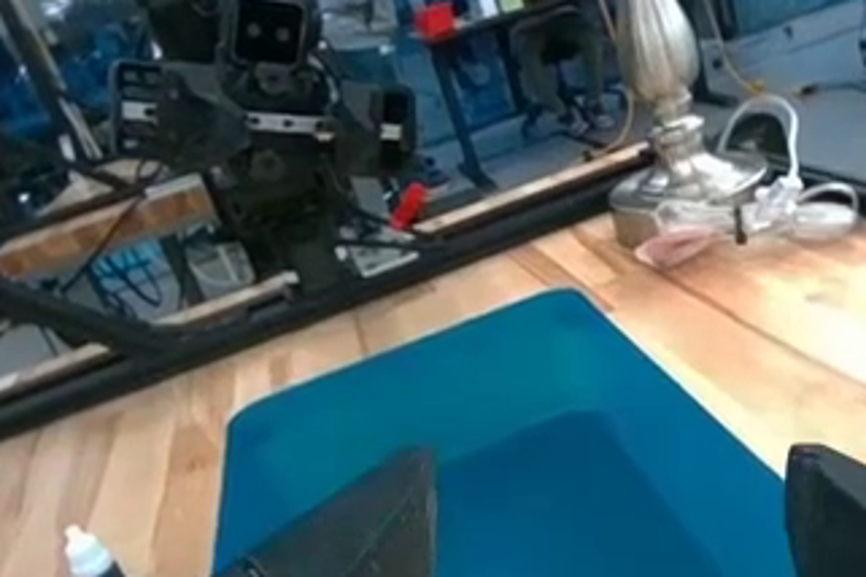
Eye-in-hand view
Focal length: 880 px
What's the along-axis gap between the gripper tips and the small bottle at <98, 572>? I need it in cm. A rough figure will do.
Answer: The small bottle at <98, 572>: 25 cm.
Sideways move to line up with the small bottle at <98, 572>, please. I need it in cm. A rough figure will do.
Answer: 22 cm to the left to line up with the small bottle at <98, 572>.
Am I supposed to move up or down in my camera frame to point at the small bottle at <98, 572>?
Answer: Go down.
